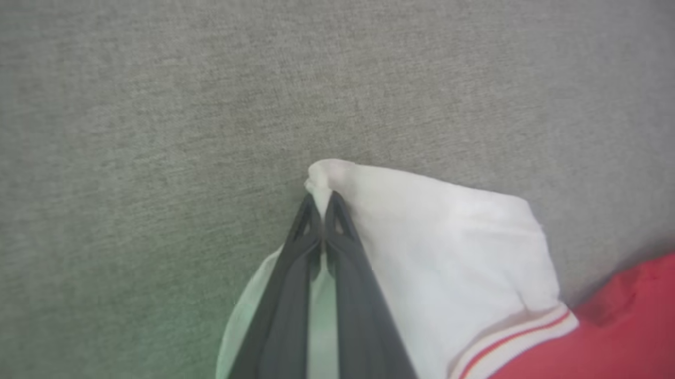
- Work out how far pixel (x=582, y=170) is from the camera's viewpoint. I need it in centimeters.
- 15.5 cm.
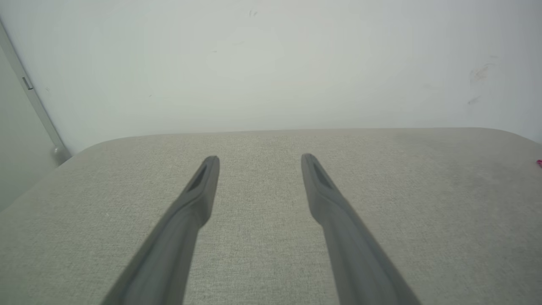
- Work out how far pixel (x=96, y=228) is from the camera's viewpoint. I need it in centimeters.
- 24.8 cm.
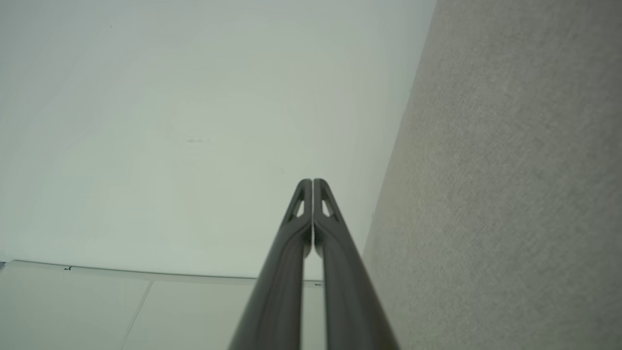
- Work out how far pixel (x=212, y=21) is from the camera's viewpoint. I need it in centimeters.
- 48.3 cm.
